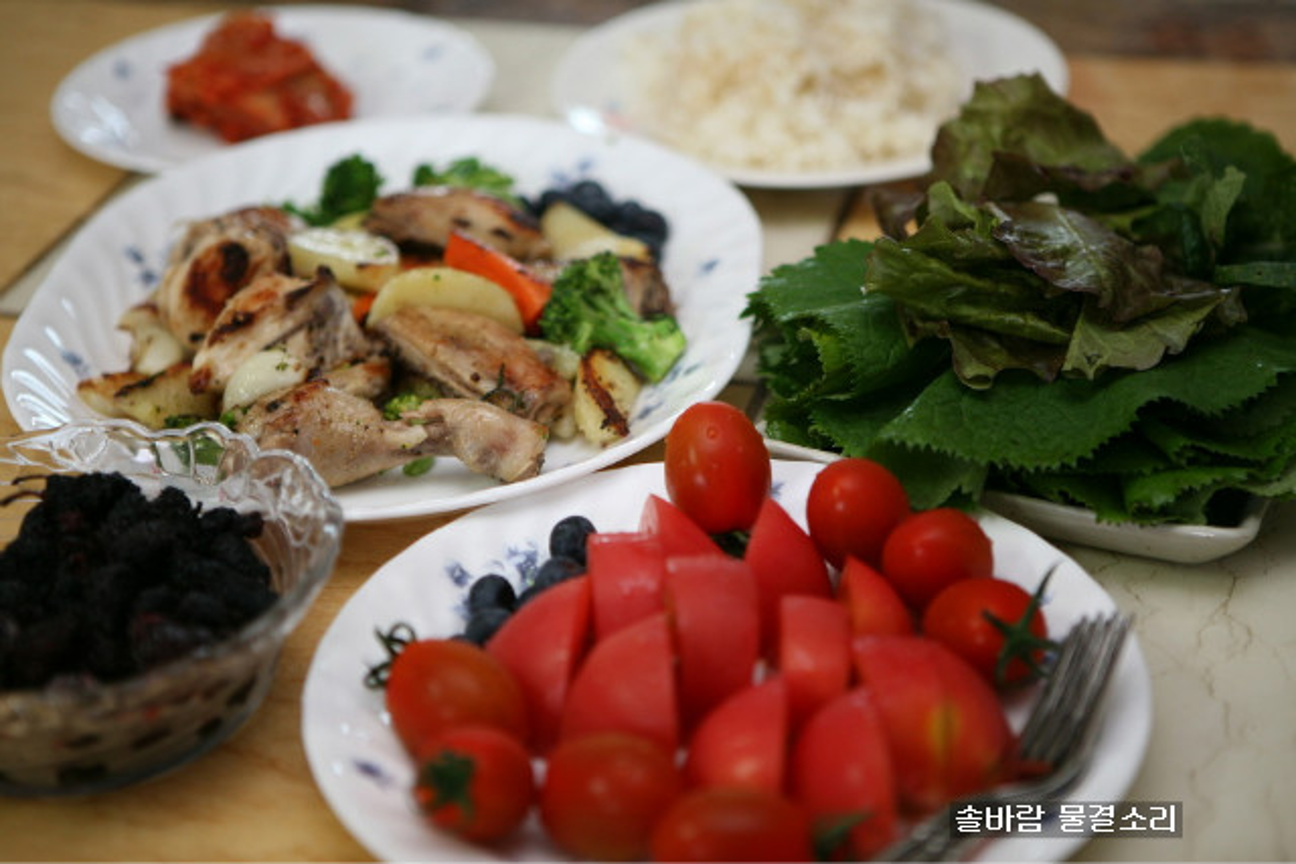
What depth would a depth sensor at the camera report for the grilled chicken piece @ 393,444?
588 mm
how long is the thing, the grilled chicken piece @ 393,444
96 mm
The tomato wedge @ 545,652 and the broccoli floret @ 608,318: which is further from the camera?
the broccoli floret
Width across the red cherry tomato @ 450,693, please.
25 mm
